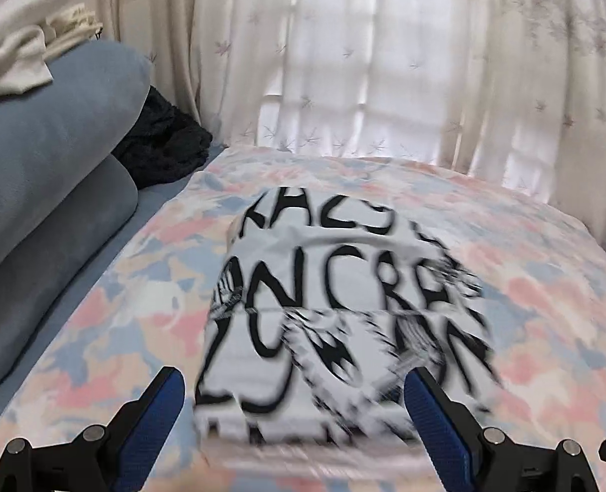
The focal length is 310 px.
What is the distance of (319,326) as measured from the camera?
10.86 inches

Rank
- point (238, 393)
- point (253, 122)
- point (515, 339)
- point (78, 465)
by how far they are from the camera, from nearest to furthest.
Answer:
point (78, 465) → point (238, 393) → point (515, 339) → point (253, 122)

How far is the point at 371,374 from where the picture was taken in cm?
24.1

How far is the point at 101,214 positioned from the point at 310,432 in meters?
0.60

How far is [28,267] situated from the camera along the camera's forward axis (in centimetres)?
35.4

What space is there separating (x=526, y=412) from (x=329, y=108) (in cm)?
106.5

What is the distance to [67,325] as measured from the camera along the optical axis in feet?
1.29

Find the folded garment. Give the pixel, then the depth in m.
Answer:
(342, 330), 0.273 m

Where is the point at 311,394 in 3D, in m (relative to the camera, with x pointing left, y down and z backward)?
(-0.008, 0.121, -0.230)

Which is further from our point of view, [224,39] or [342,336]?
[224,39]

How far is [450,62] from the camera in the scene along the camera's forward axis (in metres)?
0.84

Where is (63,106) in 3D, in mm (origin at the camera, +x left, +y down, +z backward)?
(355, -230, -325)

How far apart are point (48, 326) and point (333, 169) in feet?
2.86

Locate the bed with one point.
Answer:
(542, 300)

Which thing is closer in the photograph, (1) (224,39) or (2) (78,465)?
(2) (78,465)

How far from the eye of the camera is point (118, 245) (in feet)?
1.91

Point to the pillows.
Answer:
[18,175]

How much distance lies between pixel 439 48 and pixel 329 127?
52.1 cm

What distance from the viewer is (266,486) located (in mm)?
246

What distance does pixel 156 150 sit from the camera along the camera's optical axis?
0.85 meters
